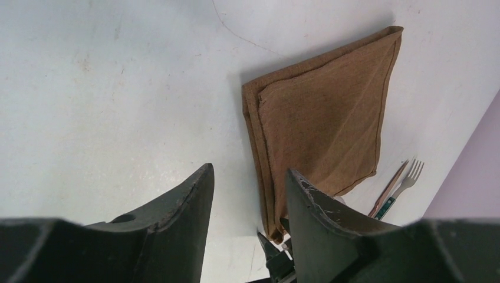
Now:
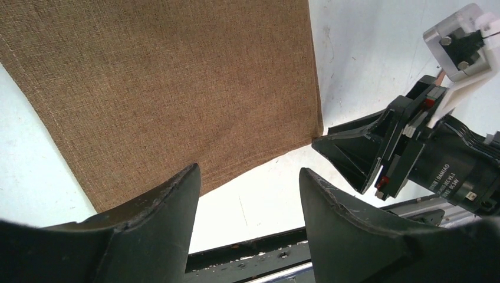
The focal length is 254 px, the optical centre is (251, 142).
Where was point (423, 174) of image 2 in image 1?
moved
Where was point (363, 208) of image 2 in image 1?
on the gripper
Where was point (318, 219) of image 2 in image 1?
on the gripper
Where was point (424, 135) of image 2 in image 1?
moved
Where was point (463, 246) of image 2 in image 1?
on the gripper
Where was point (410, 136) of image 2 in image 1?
moved
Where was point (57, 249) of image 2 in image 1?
on the gripper
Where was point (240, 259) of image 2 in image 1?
out of view
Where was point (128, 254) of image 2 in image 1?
on the gripper
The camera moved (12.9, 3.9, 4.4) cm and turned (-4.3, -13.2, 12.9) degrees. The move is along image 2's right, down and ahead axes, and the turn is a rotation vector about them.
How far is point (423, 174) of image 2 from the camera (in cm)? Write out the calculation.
In image 1: it moved, so can't triangulate
Estimated depth ≈ 20.4 cm
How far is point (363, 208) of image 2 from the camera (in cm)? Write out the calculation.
In image 1: it moves with the camera, so can't triangulate
Estimated depth ≈ 8.6 cm
